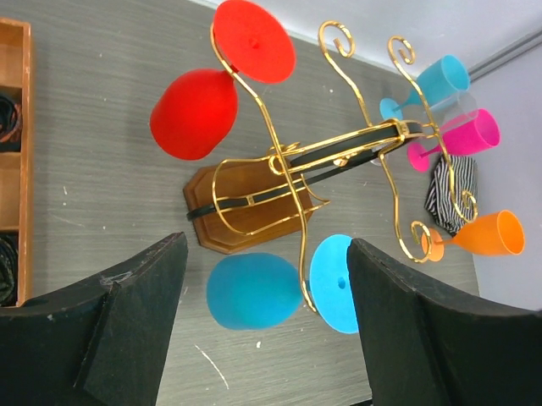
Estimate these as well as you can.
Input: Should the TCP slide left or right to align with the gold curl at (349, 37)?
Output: right
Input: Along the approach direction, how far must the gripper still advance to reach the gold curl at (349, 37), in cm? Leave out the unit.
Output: 27.6
